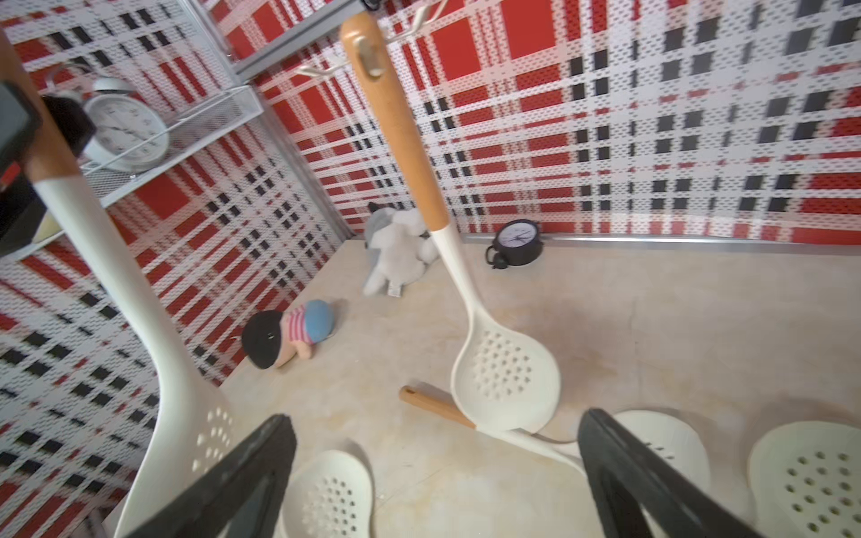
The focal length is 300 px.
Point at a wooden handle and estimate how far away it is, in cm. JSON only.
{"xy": [363, 40], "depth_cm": 15.2}
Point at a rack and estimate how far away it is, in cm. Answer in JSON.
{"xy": [228, 110], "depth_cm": 63.4}
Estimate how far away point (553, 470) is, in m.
0.344
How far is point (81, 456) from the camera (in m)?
0.542
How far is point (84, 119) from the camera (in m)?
0.144
